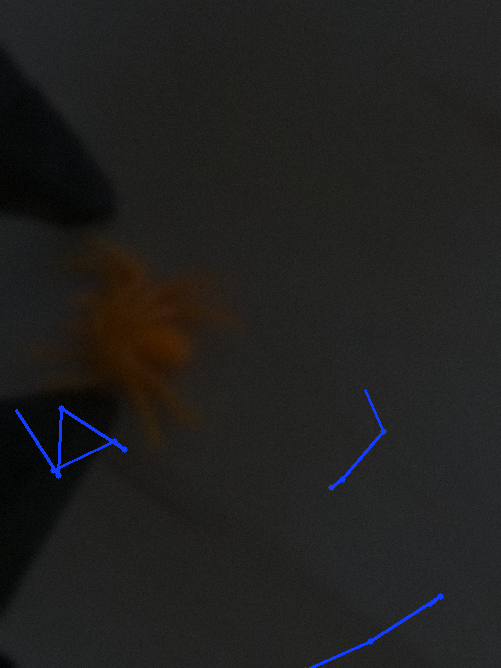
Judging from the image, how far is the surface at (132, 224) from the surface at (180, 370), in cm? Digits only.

2.2

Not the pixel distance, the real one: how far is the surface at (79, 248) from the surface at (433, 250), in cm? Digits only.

5.0

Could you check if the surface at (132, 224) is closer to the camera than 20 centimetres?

Yes.

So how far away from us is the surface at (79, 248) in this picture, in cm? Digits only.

9.8

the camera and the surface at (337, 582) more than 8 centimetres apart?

Yes.

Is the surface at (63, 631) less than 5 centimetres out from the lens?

No.

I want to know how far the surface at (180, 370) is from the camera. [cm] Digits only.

9.8

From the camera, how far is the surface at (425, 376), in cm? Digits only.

9.1

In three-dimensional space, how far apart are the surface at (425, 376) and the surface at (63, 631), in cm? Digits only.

6.8

